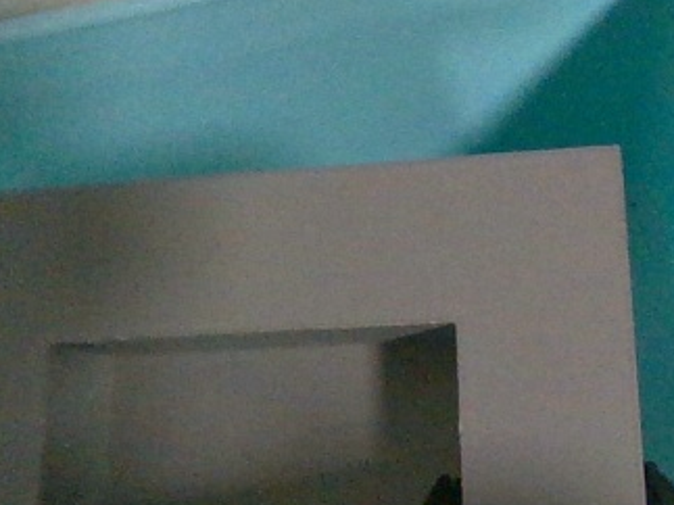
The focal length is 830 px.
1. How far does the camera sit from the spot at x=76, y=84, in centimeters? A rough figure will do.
~18cm
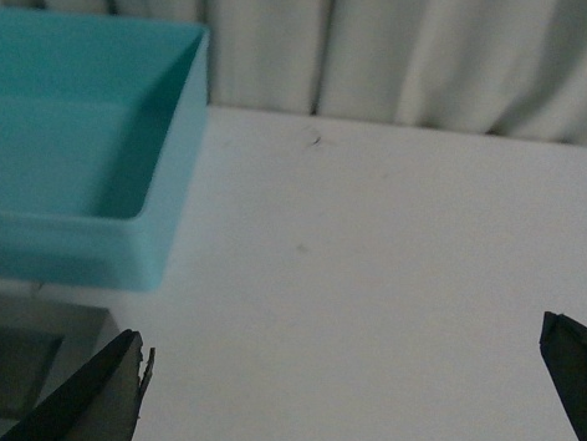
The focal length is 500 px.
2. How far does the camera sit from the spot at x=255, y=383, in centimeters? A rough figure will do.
~36cm
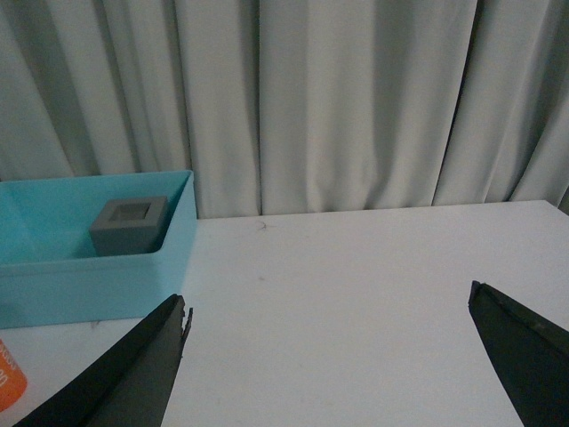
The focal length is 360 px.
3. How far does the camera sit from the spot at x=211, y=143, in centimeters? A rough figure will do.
~57cm
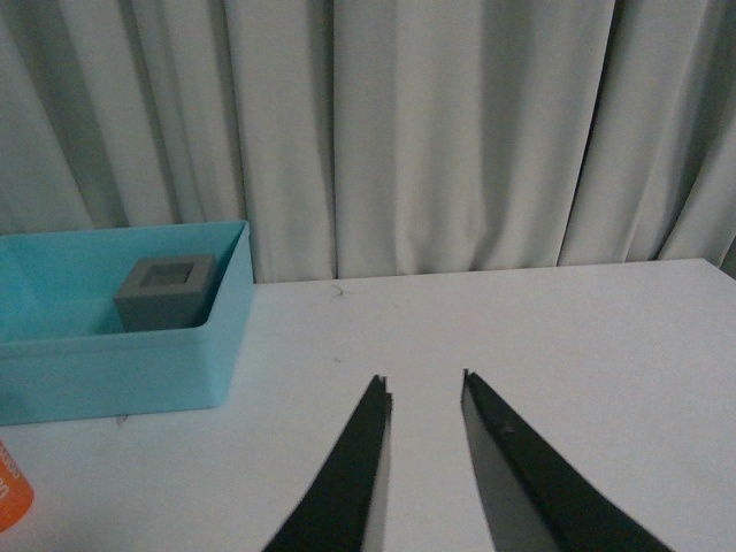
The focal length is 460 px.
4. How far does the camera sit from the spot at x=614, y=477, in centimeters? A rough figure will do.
~38cm
